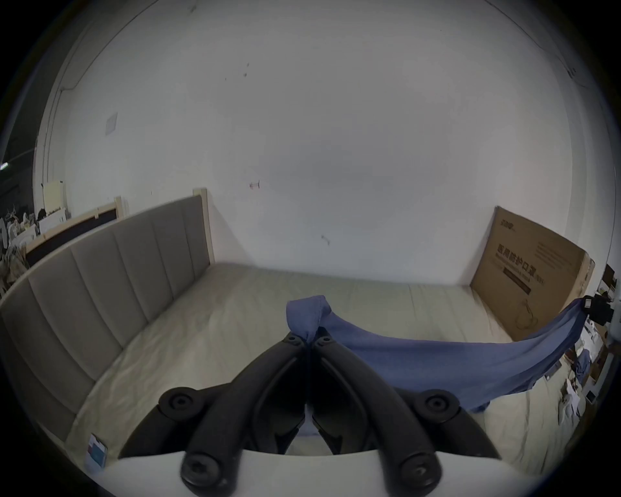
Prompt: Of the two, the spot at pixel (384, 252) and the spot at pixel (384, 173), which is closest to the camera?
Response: the spot at pixel (384, 173)

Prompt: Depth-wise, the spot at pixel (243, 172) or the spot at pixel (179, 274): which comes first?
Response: the spot at pixel (179, 274)

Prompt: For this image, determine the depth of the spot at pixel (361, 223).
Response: 0.781 m

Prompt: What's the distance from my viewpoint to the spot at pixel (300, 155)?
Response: 0.694 m

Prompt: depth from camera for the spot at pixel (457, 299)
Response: 0.703 m

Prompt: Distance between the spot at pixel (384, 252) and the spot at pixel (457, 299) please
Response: 0.460 m

